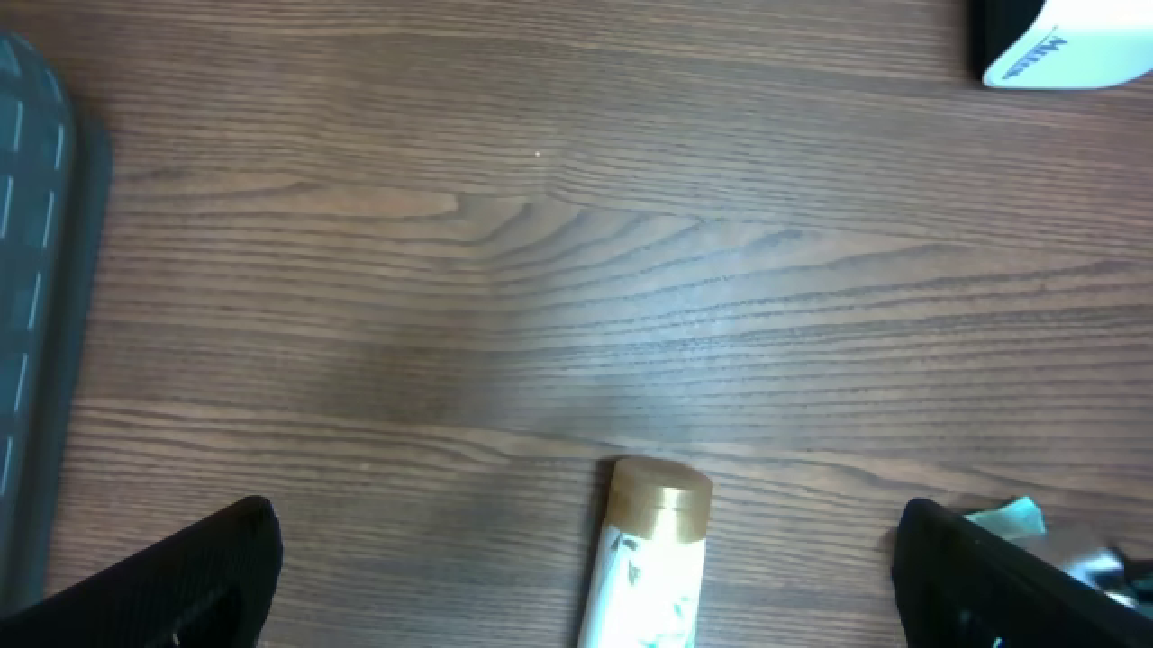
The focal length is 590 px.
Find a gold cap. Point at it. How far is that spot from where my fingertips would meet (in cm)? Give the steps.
Where the fingertips would meet: at (573, 532), depth ≈ 9.5 cm
Gold cap: at (658, 492), depth ≈ 26.0 cm
Ahead = object depth - fingertip depth = 26.0 - 9.5 = 16.5 cm
Right of the fingertips ≈ 3.6 cm
Down from the fingertips ≈ 4.0 cm
Straight-line distance = √(ahead² + right² + down²) = √(16.5² + 3.6² + 4.0²) = 17.4 cm
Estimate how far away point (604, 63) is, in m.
0.318
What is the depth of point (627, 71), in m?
0.318
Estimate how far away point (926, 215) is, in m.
0.320
